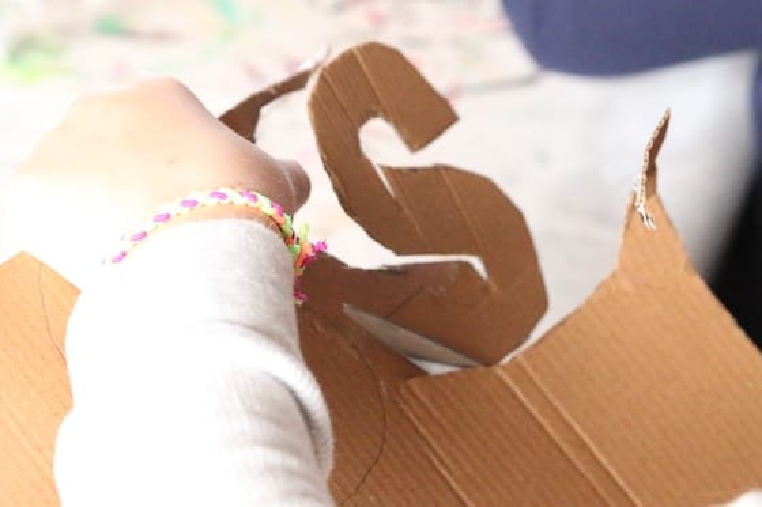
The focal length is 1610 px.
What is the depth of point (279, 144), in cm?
67.1
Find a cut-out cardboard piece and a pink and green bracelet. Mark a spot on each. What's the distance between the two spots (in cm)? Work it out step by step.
Cut-out cardboard piece: pixel (422, 215), depth ≈ 52.2 cm
Pink and green bracelet: pixel (233, 197), depth ≈ 43.8 cm
Gap across the image ≈ 5.4 cm
Depth gap = 52.2 - 43.8 = 8.4 cm
Straight-line distance = √(gap across the image² + depth gap²) = √(5.4² + 8.4²) = 10.0 cm
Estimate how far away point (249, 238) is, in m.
0.42
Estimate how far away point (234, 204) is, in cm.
43.7
